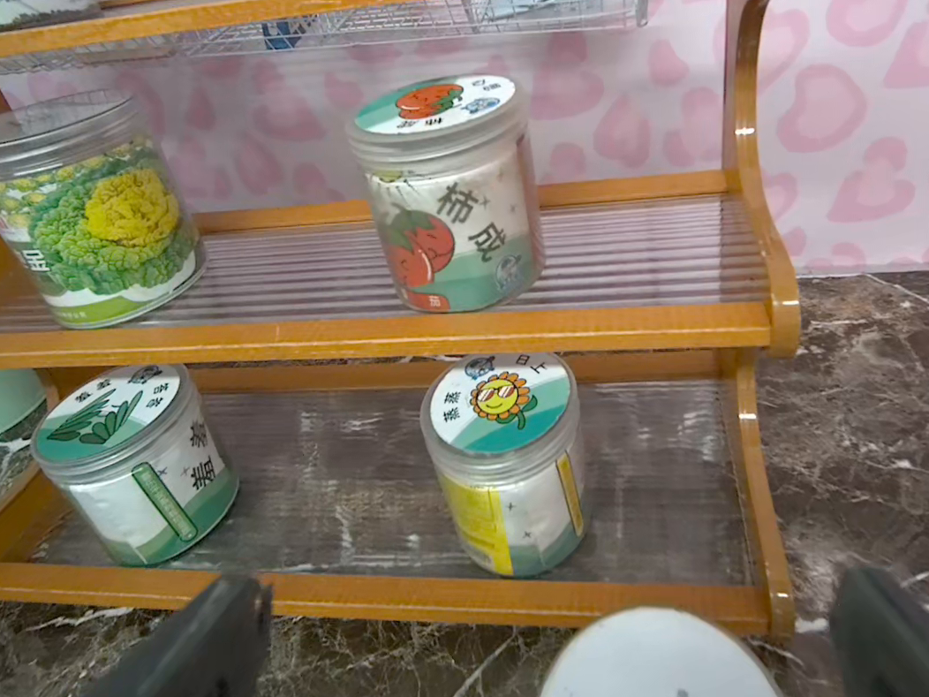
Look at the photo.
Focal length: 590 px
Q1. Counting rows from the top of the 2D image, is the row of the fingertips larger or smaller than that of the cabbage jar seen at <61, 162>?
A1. Larger

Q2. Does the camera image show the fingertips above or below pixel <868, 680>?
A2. Above

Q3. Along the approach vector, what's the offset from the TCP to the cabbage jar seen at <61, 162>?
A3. 0.214 m

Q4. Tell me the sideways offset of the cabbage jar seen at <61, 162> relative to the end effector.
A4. Left: 0.235 m

